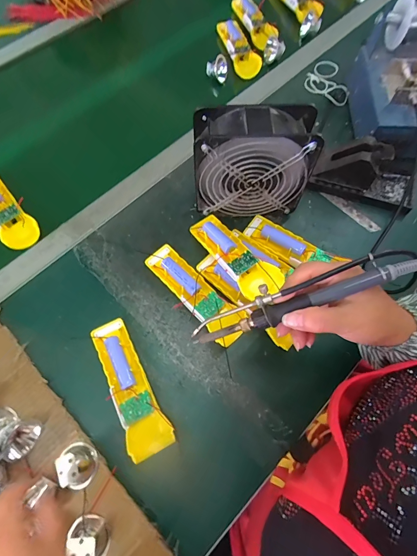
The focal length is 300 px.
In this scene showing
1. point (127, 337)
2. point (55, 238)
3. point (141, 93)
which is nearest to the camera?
point (127, 337)

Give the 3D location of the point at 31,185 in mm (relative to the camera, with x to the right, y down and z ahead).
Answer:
(-755, -396, 1307)

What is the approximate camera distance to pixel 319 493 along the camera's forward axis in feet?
0.692

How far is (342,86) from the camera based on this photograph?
0.569 meters

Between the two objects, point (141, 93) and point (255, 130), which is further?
point (141, 93)

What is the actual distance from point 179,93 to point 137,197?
95.1cm

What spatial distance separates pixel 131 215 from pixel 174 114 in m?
1.088

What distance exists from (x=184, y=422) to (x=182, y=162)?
0.389m

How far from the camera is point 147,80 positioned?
122.3cm

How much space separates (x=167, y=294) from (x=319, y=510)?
28.7 cm

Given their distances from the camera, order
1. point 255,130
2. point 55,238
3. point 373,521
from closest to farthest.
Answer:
point 373,521, point 255,130, point 55,238

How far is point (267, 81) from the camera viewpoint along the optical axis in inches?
23.53

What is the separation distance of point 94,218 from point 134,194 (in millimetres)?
76

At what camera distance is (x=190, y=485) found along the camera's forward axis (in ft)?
1.130

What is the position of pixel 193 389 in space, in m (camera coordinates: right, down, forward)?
(-0.018, 0.138, 0.374)

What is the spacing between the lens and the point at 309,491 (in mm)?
218

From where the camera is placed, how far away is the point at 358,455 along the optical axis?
0.735ft

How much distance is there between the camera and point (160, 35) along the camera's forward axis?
40.45 inches

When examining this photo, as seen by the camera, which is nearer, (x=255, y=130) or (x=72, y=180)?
(x=255, y=130)

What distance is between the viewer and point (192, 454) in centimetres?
35.6

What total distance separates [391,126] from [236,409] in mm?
463

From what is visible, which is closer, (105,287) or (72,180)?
(105,287)

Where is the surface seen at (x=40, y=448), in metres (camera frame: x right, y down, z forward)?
(-0.189, 0.193, 0.340)
